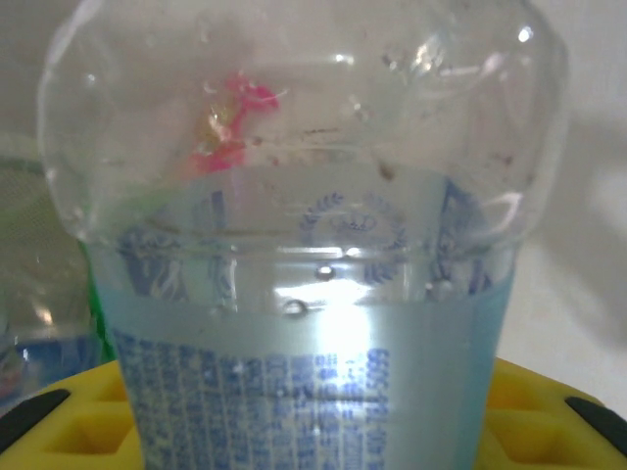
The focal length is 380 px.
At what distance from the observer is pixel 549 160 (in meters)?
0.527

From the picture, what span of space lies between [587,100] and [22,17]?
0.617 m

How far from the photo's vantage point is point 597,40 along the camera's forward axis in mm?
469

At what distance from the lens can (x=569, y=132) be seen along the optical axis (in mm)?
495

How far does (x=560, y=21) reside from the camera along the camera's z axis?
1.621 feet

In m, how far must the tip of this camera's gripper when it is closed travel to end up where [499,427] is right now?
0.047

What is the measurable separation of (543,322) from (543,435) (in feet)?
1.846

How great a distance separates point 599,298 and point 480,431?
55.0 centimetres

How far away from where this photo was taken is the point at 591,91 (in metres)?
0.476

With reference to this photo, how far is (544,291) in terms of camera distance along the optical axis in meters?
0.527

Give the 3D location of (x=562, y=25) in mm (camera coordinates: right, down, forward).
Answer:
(326, -270, 493)

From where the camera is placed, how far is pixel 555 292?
0.517 m

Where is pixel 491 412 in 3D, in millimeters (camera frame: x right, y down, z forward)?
(28, 29, 60)

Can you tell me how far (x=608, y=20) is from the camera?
0.461 metres

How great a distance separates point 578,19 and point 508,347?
45.0cm

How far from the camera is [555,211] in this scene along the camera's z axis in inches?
20.16

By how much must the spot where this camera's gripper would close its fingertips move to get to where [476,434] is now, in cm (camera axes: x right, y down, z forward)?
(2.2, -0.1, -4.1)

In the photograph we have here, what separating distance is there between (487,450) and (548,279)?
1.840 feet

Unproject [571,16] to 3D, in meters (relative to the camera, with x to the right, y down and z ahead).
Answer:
(0.332, -0.278, 0.486)

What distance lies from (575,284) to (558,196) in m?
0.118
